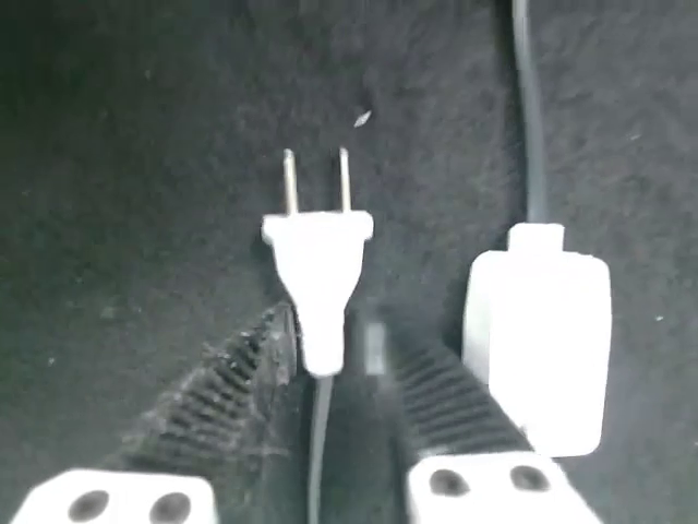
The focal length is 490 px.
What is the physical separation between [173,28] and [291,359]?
78 millimetres

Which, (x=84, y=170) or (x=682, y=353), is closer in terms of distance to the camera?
(x=84, y=170)

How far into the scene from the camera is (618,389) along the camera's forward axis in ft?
0.467

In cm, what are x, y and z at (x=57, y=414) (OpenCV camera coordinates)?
(-7.0, 3.9, 12.2)

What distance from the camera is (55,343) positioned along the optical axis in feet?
0.390

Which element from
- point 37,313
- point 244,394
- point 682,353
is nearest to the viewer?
point 244,394

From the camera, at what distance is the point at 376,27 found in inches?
4.45

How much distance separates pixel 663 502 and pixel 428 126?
5.46 inches

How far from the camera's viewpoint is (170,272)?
0.119 m

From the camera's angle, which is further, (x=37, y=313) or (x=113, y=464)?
(x=37, y=313)

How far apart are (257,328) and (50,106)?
2.60 inches

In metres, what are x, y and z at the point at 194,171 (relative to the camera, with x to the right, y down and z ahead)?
(-0.034, -0.019, 0.115)

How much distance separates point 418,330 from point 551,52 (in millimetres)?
74

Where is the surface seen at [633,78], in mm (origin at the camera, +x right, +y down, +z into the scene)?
(72, -44, 123)

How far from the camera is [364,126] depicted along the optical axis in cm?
11.7

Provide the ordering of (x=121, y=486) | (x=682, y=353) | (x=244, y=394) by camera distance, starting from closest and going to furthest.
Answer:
(x=121, y=486) → (x=244, y=394) → (x=682, y=353)

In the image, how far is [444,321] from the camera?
131mm

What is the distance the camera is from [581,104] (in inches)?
4.83

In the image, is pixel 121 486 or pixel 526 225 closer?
pixel 121 486

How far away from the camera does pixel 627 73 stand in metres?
0.123

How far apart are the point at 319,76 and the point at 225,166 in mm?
30

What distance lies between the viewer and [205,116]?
0.369 ft

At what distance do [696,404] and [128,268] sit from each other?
164 millimetres
